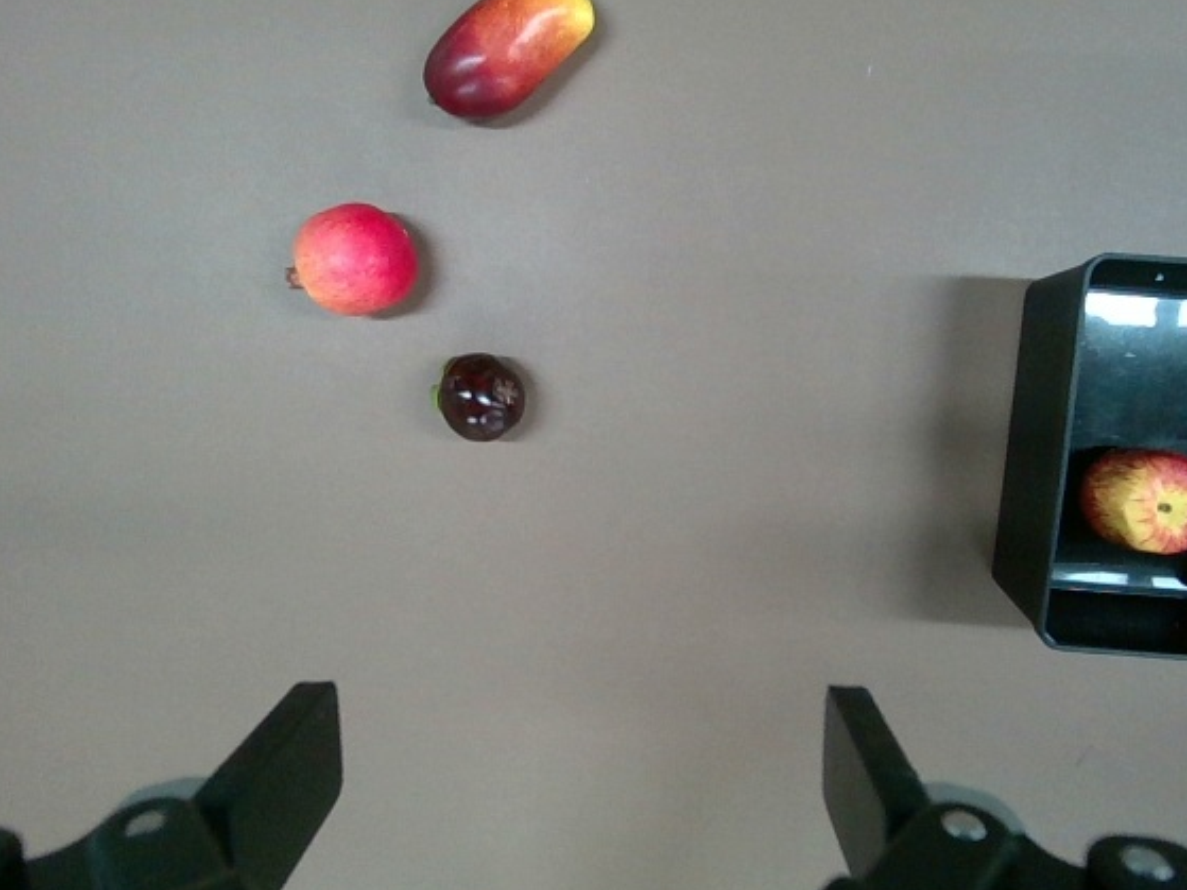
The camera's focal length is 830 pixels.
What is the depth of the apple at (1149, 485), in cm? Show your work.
Actual size ≈ 6.6 cm
Edge pixels: (1149, 449), (1149, 551)
Size in the image = 551 - 449 = 102 px
Distance from the camera = focal length · actual size / size in the image = 830 · 6.6 / 102 = 53.7 cm
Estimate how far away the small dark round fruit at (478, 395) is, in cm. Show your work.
Actual size ≈ 6.2 cm
Edge pixels: (446, 364), (511, 428)
Size in the image = √((511 - 446)² + (428 - 364)²) = 91 px
Distance from the camera = focal length · actual size / size in the image = 830 · 6.2 / 91 = 56.5 cm
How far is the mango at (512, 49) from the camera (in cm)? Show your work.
Actual size ≈ 6.3 cm
Edge pixels: (471, 7), (542, 80)
Size in the image = √((542 - 471)² + (80 - 7)²) = 102 px
Distance from the camera = focal length · actual size / size in the image = 830 · 6.3 / 102 = 51.3 cm
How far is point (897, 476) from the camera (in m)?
0.598
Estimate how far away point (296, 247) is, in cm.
54.4
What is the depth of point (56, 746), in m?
0.656
